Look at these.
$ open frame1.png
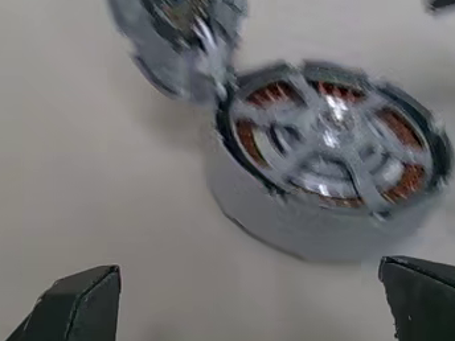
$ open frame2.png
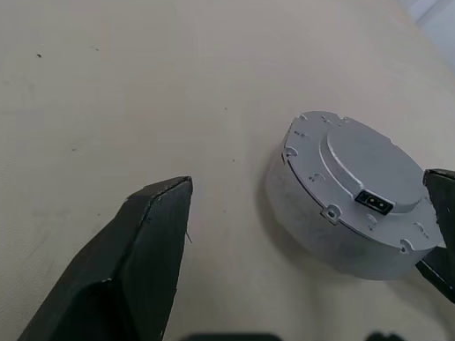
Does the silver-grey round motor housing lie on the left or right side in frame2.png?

right

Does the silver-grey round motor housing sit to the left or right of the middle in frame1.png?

right

